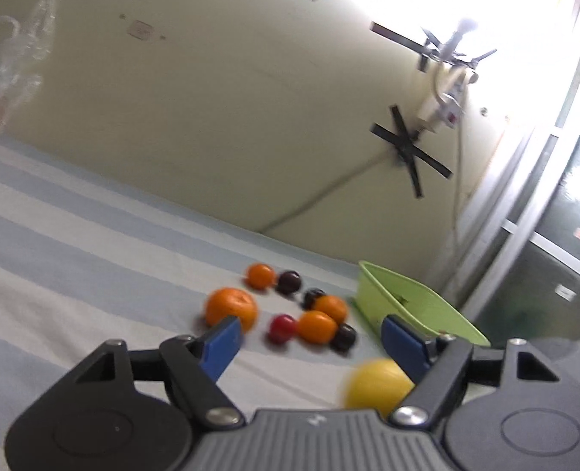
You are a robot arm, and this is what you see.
Input: Find how much deeper the red fruit @ (282, 329) is than the spot at pixel (251, 445) in this image. Report lengths in millimeters. Tell me briefly.
Output: 194 millimeters, approximately.
Input: How far into the scene is the spot at pixel (511, 128), counting from the camera (millimeters)? Tell me briefly.
Output: Looks like 598 millimeters.
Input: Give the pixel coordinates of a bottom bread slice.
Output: This photo doesn't show any bottom bread slice.
Input: From this vantage point, how far off is the spot at pixel (477, 324) (millimeters)? Tell me briefly.
Output: I'd estimate 569 millimeters.
